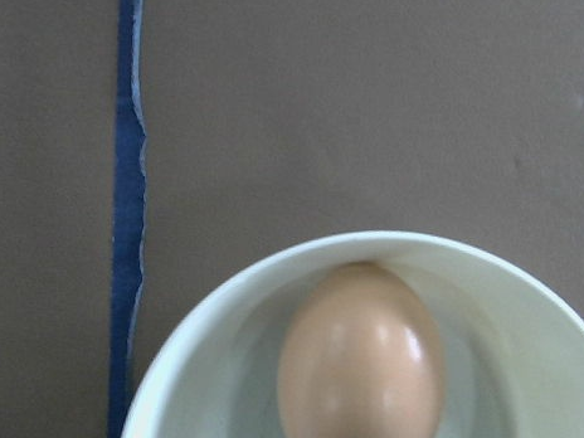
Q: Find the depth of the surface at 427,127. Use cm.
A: Roughly 18.6 centimeters.
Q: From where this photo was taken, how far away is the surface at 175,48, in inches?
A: Roughly 7.4 inches.
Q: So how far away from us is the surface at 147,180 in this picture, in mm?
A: Roughly 186 millimeters.
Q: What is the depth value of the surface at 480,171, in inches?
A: Roughly 7.3 inches.
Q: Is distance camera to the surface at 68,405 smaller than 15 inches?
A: Yes.
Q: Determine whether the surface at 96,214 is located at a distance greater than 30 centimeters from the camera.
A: No.
